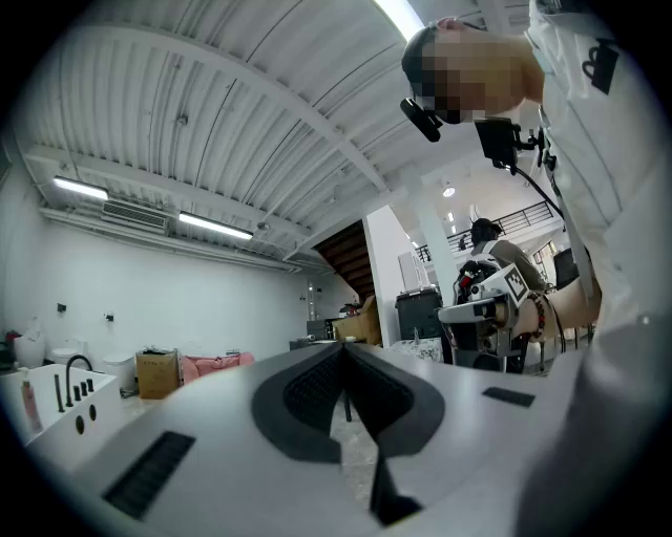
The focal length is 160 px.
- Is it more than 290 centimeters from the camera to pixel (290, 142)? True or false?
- false
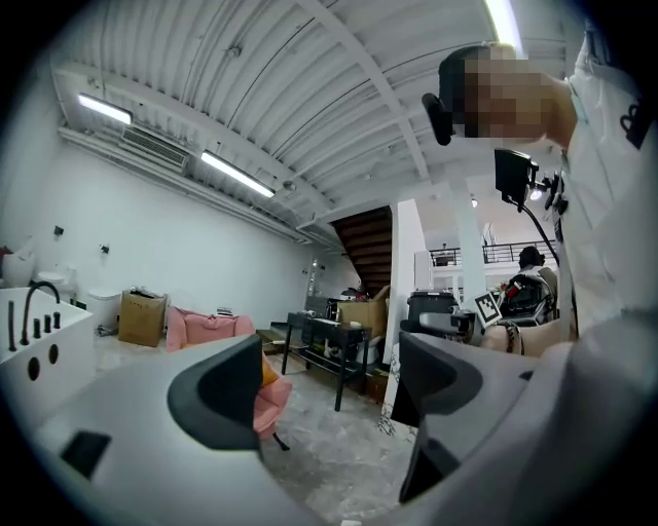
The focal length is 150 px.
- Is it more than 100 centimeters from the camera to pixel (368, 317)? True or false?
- true
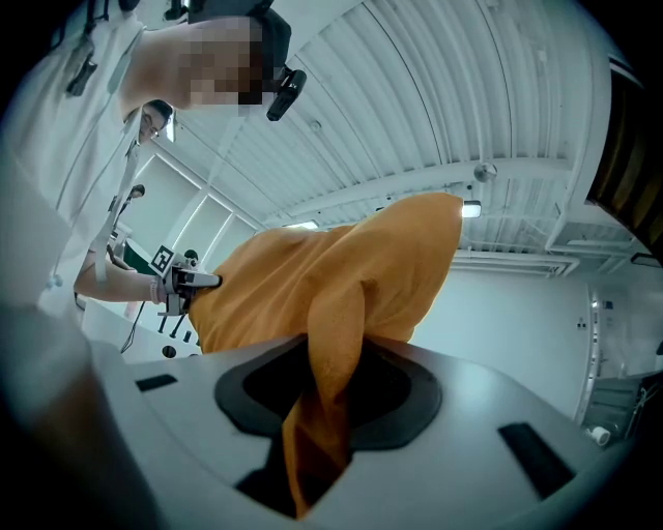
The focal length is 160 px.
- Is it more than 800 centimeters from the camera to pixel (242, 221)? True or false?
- false
